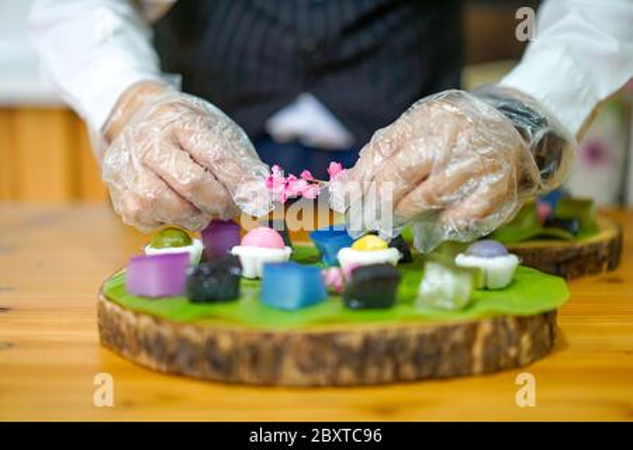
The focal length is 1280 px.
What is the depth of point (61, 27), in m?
1.08
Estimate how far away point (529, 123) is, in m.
0.89
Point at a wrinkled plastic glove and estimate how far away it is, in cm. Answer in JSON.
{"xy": [453, 166], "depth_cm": 81.9}
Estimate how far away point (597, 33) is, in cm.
99.2
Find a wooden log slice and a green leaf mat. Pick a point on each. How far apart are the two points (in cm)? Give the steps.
Wooden log slice: pixel (325, 349), depth ≈ 70.3 cm
Green leaf mat: pixel (335, 312), depth ≈ 72.5 cm
Difference in the image plane ≈ 1.9 cm
Depth difference = 72.5 - 70.3 = 2.2 cm
Total distance = √(difference in the image plane² + depth difference²) = √(1.9² + 2.2²) = 2.9 cm
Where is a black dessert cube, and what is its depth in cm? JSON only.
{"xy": [372, 287], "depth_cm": 72.9}
